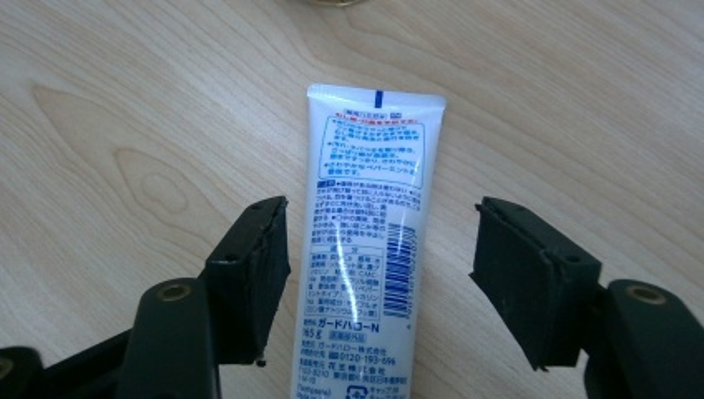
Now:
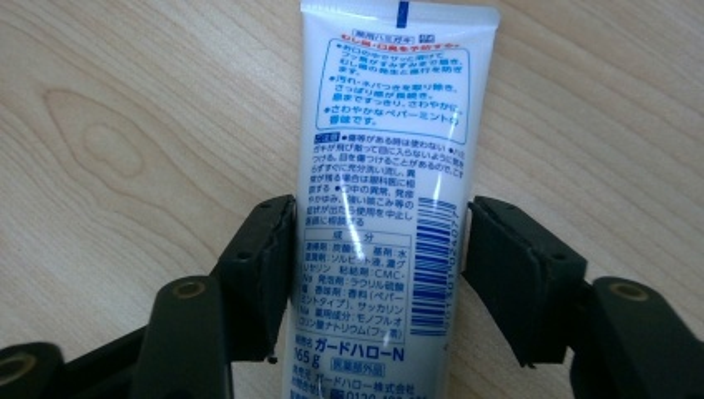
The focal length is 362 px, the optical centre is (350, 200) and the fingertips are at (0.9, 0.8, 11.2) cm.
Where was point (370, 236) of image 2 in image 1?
[355, 249]
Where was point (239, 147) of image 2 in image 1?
[260, 191]
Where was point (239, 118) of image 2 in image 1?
[260, 170]
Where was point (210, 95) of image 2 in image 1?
[239, 153]
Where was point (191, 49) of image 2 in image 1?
[226, 120]
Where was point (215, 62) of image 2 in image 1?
[243, 130]
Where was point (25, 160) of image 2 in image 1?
[97, 200]
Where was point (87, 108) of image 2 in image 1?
[146, 162]
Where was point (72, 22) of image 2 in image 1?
[139, 101]
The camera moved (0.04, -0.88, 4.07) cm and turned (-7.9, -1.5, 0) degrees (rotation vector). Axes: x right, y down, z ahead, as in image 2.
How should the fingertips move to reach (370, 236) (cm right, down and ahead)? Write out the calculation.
Same point in image 1: (355, 249)
Lens distortion: small
Without the rotation = (355, 249) rotated by (7.9, 1.5, 0) degrees = (364, 199)
Shift in y = 199 - 236 = -37 px
Pixels from centre = 199 - 200 = -1 px
Depth = (focal length * move down - pixels from centre * move ahead) / shift = (362 * (-0.88) - (-1) * 4.07) / (-37) = (-318.56 - (-4.07)) / (-37) = -314.49 / (-37) = 8.5 cm
Right of the camera = (x - centre x) * depth / focal length = (370 - 350) * 8.5 / 362 = 0.5 cm
Down from the camera = (y - centre y) * depth / focal length = (236 - 200) * 8.5 / 362 = 0.8 cm
From the fingertips = (right, down, depth) - fingertips = (0.5, 0.8, 8.5) - (0.9, 0.8, 11.2) = (-0.4, 0.0, -2.7) cm
Between the fingers? maybe
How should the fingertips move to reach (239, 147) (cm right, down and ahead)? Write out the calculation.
Same point in image 1: (260, 191)
Lens distortion: small
Without the rotation = (260, 191) rotated by (7.9, 1.5, 0) degrees = (269, 141)
Shift in x = 269 - 239 = 30 px
Pixels from centre = 269 - 350 = -81 px
Depth = (focal length * move right - pixels from centre * move ahead) / shift = (362 * 0.04 - (-81) * 4.07) / 30 = (14.48 - (-329.67)) / 30 = 344.15 / 30 = 11.5 cm
Right of the camera = (x - centre x) * depth / focal length = (239 - 350) * 11.5 / 362 = -3.5 cm
Down from the camera = (y - centre y) * depth / focal length = (147 - 200) * 11.5 / 362 = -1.7 cm
From the fingertips = (right, down, depth) - fingertips = (-3.5, -1.7, 11.5) - (0.9, 0.8, 11.2) = (-4.4, -2.5, 0.3) cm
Between the fingers? no
